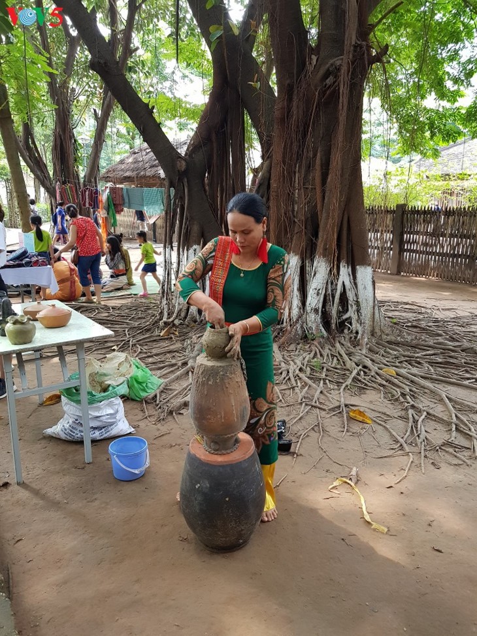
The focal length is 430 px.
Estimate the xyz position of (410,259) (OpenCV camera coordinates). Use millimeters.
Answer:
(4349, -1469, 10922)

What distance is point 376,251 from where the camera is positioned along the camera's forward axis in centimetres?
1162

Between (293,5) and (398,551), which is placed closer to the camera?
(398,551)

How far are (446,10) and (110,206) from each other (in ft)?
28.0

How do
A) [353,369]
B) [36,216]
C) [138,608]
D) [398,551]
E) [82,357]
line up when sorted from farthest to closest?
[36,216] > [353,369] > [82,357] > [398,551] > [138,608]

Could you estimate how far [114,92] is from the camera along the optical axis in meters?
5.50

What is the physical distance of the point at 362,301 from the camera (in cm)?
491

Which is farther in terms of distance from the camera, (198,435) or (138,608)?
(198,435)

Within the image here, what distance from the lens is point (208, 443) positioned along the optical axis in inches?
80.8

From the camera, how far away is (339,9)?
4.60 meters

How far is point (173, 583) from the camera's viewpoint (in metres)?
1.99

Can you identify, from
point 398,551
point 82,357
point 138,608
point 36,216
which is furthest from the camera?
point 36,216

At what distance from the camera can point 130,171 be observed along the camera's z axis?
546 inches

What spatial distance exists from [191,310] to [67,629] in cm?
448

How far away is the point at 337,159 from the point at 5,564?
423cm

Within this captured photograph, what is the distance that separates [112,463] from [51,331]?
3.28ft

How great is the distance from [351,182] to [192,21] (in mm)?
5803

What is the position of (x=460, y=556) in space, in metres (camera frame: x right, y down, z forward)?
(1.13, 1.21, 2.19)

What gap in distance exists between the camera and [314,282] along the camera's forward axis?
482 centimetres

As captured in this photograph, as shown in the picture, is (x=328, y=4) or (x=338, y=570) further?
(x=328, y=4)

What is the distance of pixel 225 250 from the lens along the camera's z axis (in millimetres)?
2141

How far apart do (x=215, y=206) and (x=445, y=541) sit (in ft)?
15.6

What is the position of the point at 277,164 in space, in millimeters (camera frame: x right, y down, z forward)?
(436, -1720, 4844)
